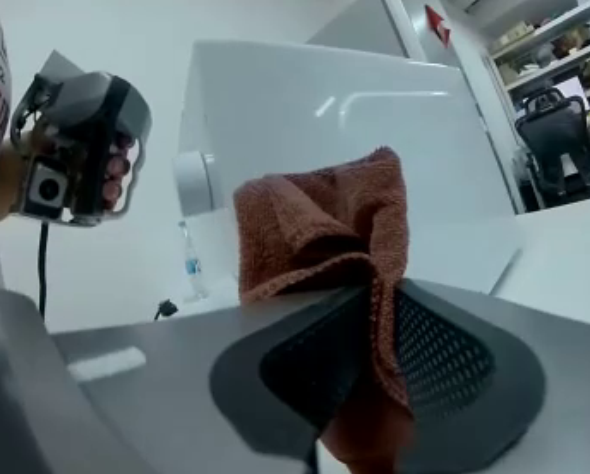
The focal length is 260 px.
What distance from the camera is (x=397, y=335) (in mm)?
102

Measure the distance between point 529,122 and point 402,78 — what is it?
72.09 inches

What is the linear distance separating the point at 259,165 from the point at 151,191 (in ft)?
2.949

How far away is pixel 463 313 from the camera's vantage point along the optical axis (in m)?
0.071

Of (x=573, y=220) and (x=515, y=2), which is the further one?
(x=515, y=2)

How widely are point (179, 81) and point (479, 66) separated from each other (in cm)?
274.1

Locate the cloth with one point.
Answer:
[325,218]

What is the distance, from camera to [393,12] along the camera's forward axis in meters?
0.496

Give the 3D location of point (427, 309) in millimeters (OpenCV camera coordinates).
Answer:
(41, 26, 79)

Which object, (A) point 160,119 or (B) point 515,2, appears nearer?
(A) point 160,119

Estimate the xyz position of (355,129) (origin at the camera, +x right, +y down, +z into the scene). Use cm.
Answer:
(3.7, -6.8, 15.4)

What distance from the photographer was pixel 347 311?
0.324ft

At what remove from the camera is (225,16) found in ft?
3.153

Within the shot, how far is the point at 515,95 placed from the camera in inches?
76.94

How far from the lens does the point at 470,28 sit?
1905mm

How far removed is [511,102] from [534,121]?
135.0 centimetres

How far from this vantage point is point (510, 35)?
1.482m

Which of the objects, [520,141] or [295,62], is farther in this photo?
[520,141]

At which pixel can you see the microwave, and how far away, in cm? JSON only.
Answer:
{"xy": [343, 148], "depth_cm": 15.0}
